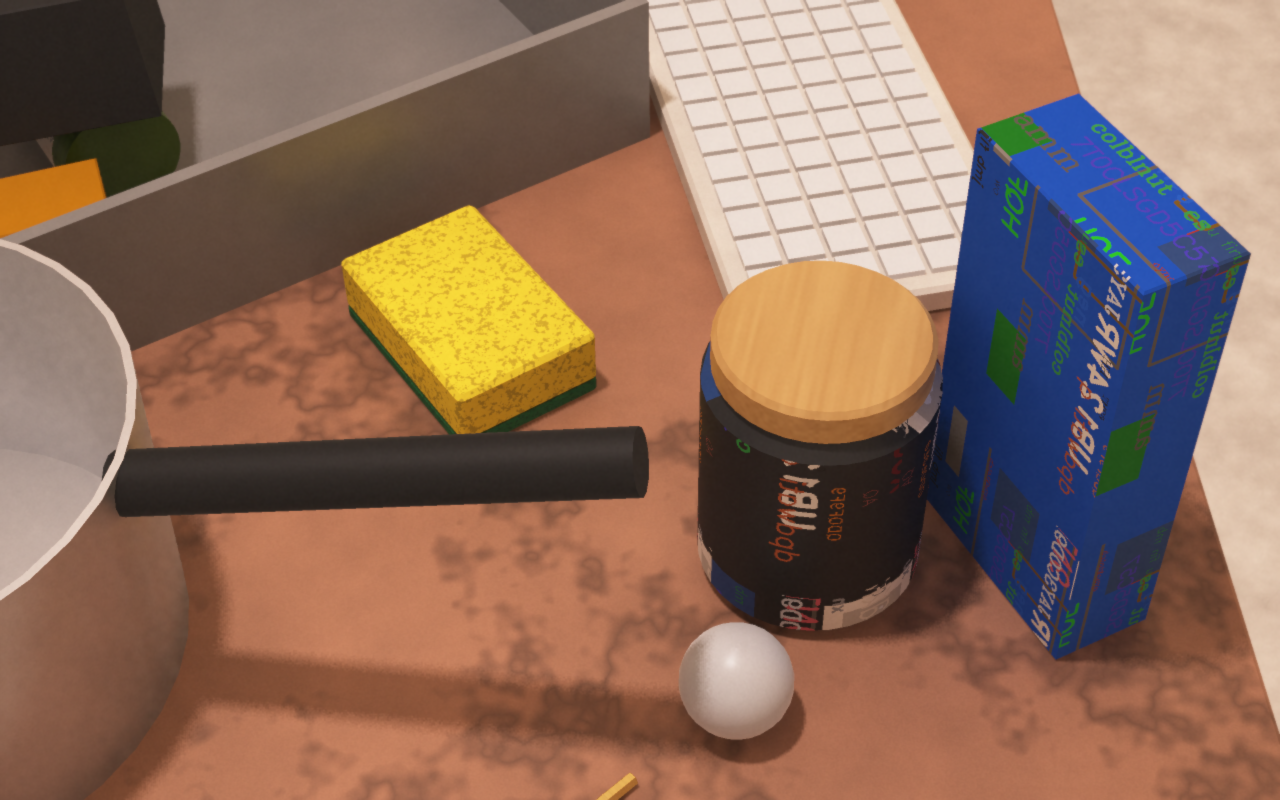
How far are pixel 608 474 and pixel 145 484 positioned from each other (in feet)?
0.49

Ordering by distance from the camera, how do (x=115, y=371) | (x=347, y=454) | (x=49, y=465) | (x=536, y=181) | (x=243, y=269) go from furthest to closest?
(x=536, y=181) → (x=243, y=269) → (x=49, y=465) → (x=115, y=371) → (x=347, y=454)

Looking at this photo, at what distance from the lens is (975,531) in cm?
73.0

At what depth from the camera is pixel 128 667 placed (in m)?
0.66

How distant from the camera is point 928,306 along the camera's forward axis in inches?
32.55

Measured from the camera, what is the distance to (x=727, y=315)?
0.67 meters

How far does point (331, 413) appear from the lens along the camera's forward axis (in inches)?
31.27

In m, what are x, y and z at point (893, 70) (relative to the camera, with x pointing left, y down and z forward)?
(-0.118, -0.153, 0.918)

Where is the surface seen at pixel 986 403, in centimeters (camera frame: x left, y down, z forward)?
(-12.1, 0.1, 68.8)

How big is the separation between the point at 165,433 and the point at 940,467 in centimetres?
30.6

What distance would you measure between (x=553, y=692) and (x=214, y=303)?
9.58 inches

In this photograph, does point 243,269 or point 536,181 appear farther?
point 536,181

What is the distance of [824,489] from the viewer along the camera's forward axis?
0.65 meters

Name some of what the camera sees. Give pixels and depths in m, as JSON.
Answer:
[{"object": "sponge", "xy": [470, 325], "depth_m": 0.783}, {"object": "box", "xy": [1076, 367], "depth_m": 0.624}]

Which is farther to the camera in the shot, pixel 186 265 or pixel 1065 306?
pixel 186 265

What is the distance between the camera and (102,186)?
32.38 inches

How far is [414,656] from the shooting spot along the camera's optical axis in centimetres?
71.1

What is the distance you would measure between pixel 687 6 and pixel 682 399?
24.7 cm
